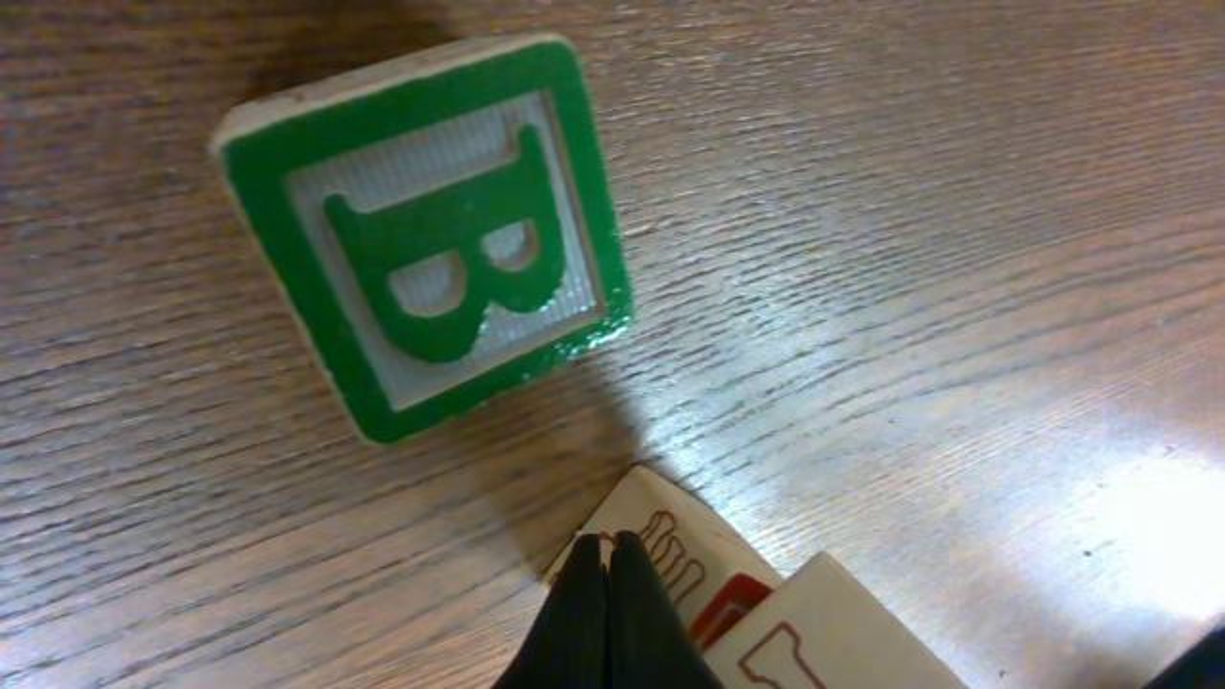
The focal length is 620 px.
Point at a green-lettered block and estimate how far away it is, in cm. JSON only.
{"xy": [414, 169], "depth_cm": 5.0}
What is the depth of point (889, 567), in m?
0.177
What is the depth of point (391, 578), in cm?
10.1
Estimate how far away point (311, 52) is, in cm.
6.9
